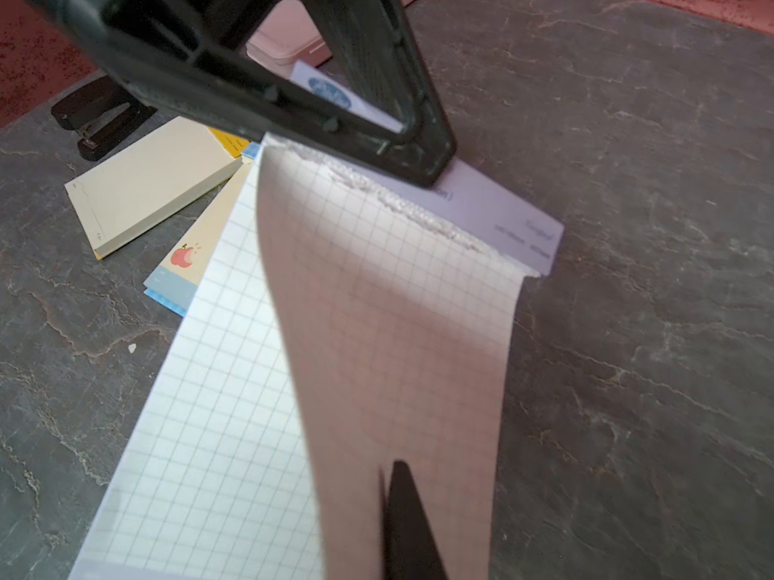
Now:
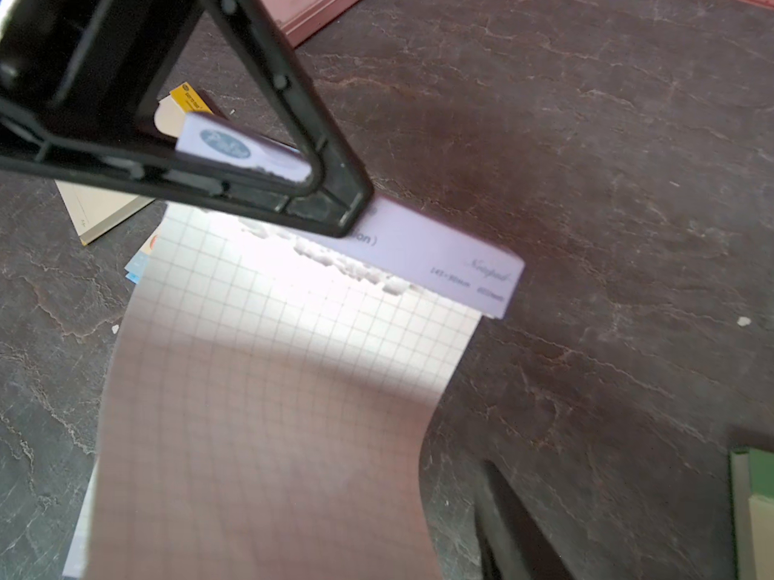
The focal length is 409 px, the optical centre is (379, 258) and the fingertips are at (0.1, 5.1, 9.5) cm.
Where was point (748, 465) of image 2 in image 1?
out of view
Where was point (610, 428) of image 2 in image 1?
[673, 453]
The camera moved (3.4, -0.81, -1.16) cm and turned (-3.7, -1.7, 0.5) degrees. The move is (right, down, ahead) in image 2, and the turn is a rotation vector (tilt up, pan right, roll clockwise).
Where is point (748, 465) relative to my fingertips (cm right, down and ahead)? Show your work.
Same point in image 1: out of view, so can't triangulate
Estimated depth ≈ 20.1 cm
Right of the camera ≈ 18.2 cm
Down from the camera ≈ 9.6 cm
Offset = (right, down, depth) - fingertips = (18.2, 9.6, 20.1) - (0.1, 5.1, 9.5) = (18.1, 4.5, 10.6) cm
Would the fingertips close on that exact spot? no
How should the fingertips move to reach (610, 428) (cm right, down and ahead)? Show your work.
Same point in image 1: (673, 453)
Lens distortion: small
With the camera's turn undone = (673, 453) rotated by (3.7, 1.7, -0.5) degrees = (685, 423)
Shift in x = 685 - 610 = 75 px
Pixels from centre = 685 - 379 = 306 px
Depth = (focal length × move right - pixels from centre × move ahead) / shift = (409 × 3.4 - 306 × (-1.16)) / 75 = (1390.6 - (-354.96)) / 75 = 1745.56 / 75 = 23.3 cm
Right of the camera ≈ 13.3 cm
Down from the camera ≈ 9.1 cm
Offset = (right, down, depth) - fingertips = (13.3, 9.1, 23.3) - (0.1, 5.1, 9.5) = (13.2, 4.0, 13.8) cm
Would the fingertips close on that exact spot? no
